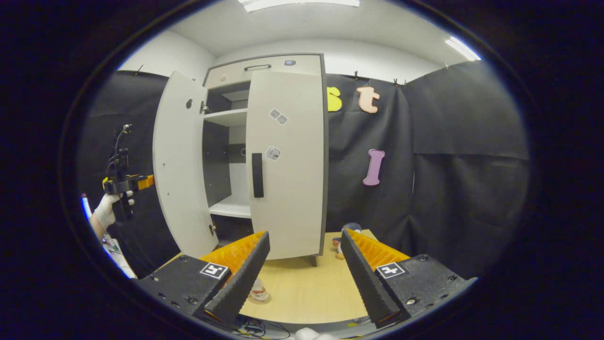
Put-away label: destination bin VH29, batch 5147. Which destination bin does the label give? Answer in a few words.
Bin VH29

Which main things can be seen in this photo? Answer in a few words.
Cabinet, gripper jaws, black curtains, hanging letters, gloved hand

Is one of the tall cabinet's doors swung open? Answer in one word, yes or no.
Yes

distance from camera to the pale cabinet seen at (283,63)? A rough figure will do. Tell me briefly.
Looks like 440 millimetres.

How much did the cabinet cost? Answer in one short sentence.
The photo can't tell me what the cabinet cost.

